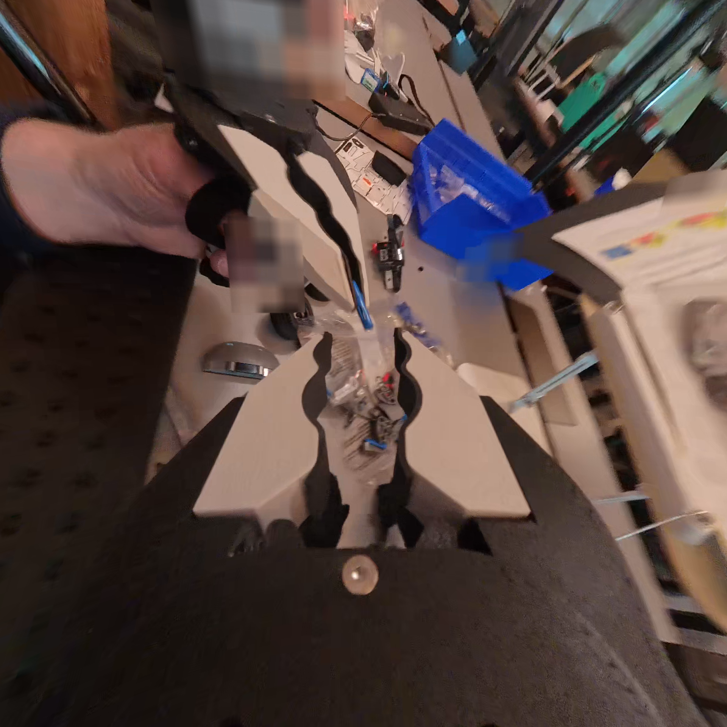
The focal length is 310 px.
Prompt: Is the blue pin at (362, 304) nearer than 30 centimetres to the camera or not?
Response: Yes

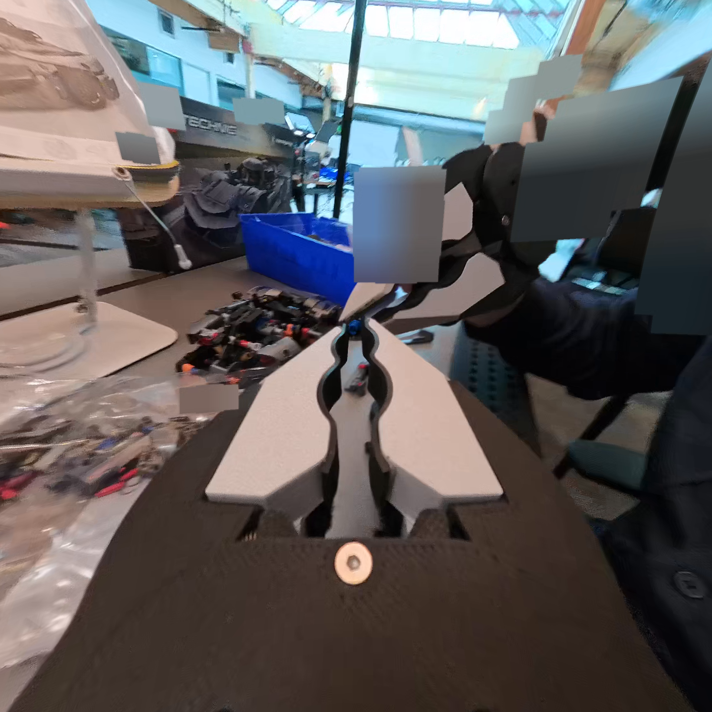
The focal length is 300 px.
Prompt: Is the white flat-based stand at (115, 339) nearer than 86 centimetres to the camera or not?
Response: Yes

